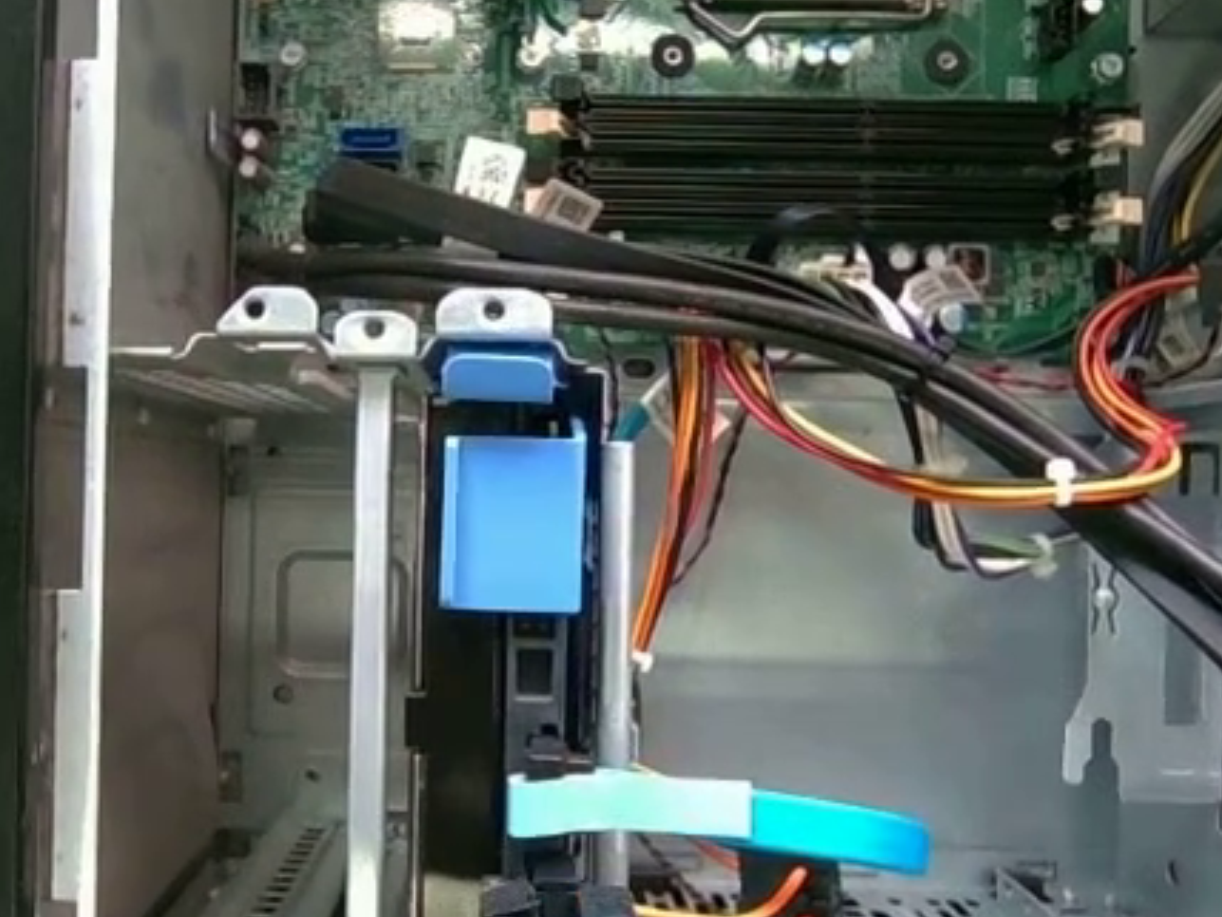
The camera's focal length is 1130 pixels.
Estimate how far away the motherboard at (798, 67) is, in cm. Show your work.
Real size: about 24.2 cm
Edges: (244, 61), (1130, 71)
Size in pixels = sqrt((1130 - 244)^2 + (71 - 61)^2) = 886 px
Distance = focal length * real size / size in pixels = 1130 * 24.2 / 886 = 30.9 cm
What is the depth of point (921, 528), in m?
0.265
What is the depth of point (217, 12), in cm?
29.3
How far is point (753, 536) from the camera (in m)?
0.323
